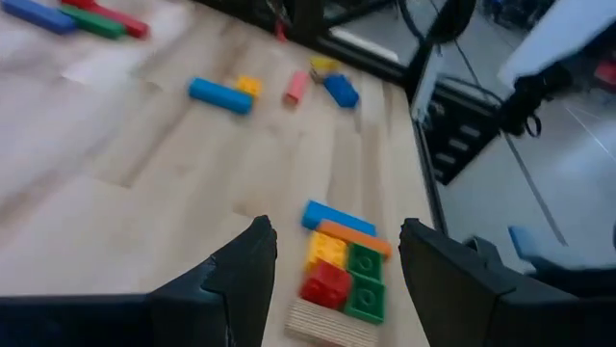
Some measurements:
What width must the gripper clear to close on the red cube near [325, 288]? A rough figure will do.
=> 34 mm
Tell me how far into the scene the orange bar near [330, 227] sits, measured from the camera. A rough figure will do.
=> 291 mm
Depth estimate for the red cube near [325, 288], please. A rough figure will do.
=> 240 mm
